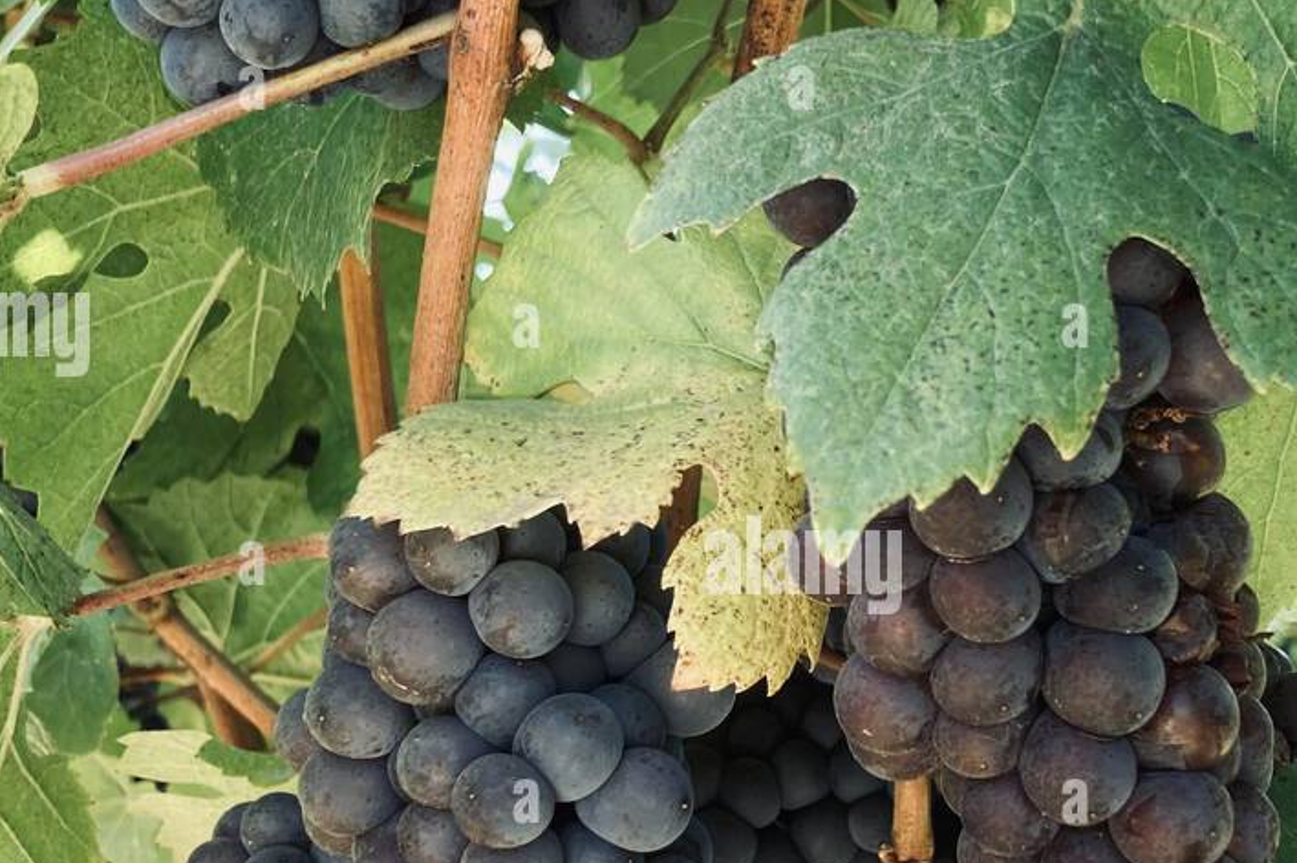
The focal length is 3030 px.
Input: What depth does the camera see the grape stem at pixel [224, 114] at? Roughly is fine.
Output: 19 inches
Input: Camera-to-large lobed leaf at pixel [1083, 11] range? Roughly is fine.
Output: 17 inches
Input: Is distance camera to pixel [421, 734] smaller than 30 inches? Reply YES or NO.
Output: YES
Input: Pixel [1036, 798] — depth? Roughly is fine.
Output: 17 inches
